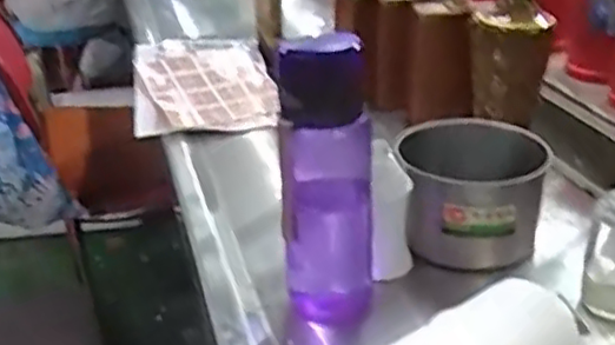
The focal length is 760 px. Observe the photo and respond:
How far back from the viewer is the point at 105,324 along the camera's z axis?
1.749m

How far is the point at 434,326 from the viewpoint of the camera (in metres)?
0.525

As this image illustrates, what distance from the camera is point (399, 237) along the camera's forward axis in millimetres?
664

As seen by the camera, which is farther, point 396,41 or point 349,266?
point 396,41

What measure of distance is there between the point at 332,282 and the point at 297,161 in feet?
0.425

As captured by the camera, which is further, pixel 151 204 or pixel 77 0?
pixel 77 0

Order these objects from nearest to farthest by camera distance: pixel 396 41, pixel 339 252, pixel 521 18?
pixel 339 252, pixel 521 18, pixel 396 41

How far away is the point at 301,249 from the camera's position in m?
0.608

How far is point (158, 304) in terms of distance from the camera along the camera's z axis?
1.756m

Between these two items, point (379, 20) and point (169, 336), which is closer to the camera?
point (379, 20)

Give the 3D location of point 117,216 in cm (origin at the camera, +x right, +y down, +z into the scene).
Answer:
(-35.3, 8.1, 142.6)

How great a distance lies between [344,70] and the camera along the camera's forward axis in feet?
1.800

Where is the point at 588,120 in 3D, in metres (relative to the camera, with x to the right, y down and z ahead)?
(0.334, -0.062, 0.901)

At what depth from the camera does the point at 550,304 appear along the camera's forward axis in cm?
53.5

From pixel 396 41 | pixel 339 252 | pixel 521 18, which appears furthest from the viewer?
pixel 396 41

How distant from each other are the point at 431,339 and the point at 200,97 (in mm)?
585

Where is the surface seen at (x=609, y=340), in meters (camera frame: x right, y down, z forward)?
(0.246, 0.137, 0.616)

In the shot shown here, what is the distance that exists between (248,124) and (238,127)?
2.2 cm

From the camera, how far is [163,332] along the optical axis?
1722 millimetres

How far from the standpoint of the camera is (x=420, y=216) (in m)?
0.662

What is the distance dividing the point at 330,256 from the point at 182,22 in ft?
4.571

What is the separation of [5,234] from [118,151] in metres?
0.864

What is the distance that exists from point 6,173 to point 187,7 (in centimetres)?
75.4
